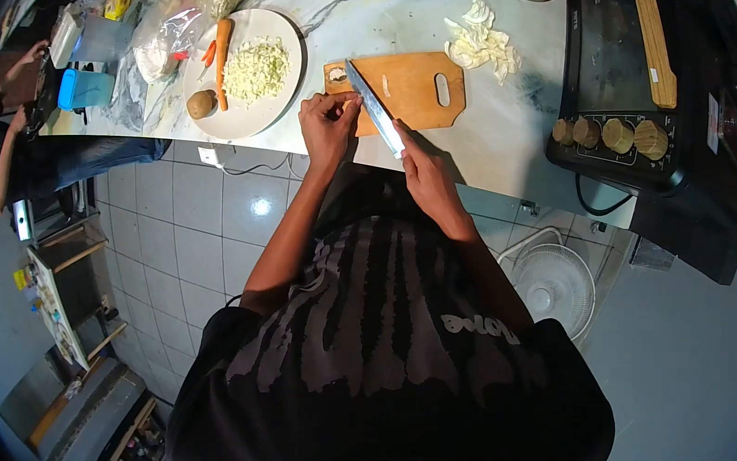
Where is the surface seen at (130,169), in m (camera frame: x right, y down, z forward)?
(-1.665, -0.409, 1.444)

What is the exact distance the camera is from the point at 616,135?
235 mm

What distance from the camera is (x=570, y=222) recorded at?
1.368 metres

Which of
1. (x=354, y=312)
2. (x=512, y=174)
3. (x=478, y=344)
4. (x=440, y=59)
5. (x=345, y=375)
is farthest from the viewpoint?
(x=512, y=174)

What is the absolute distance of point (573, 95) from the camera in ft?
1.167

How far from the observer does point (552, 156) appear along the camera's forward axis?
0.427 m

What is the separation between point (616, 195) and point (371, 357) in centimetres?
62.6

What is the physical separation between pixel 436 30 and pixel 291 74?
264 millimetres

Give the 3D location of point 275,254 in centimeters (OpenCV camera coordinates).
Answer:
(-14.0, 3.6, 41.5)

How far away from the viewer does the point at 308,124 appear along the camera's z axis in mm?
408

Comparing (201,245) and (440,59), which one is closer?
(440,59)

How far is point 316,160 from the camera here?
1.406 ft

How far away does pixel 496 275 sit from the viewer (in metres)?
0.404

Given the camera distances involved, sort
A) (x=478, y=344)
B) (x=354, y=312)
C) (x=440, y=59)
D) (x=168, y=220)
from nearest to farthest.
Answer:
(x=478, y=344)
(x=354, y=312)
(x=440, y=59)
(x=168, y=220)

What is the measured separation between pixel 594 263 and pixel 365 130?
6.237 feet

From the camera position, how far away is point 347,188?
26.06 inches

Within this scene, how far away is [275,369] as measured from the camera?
7.68 inches

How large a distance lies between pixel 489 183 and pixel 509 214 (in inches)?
41.34

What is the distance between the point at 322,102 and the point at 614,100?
22.51 inches

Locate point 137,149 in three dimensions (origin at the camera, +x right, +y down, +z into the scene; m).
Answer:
(-1.349, -0.451, 1.205)

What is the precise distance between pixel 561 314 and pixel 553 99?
0.994 meters

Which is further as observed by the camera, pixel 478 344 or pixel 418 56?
pixel 418 56

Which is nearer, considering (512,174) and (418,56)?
(418,56)
